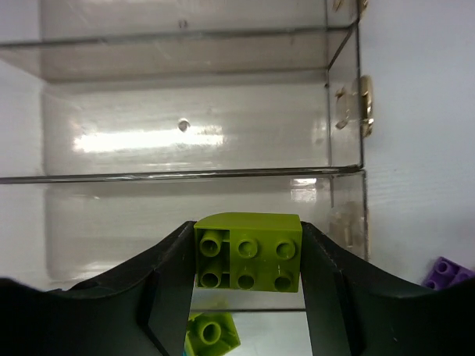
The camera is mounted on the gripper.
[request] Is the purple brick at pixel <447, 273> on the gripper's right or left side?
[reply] Right
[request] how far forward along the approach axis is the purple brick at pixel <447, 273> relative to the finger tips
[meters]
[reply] ~0.015 meters
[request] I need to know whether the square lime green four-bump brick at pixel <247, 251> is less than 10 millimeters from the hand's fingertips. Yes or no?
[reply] No
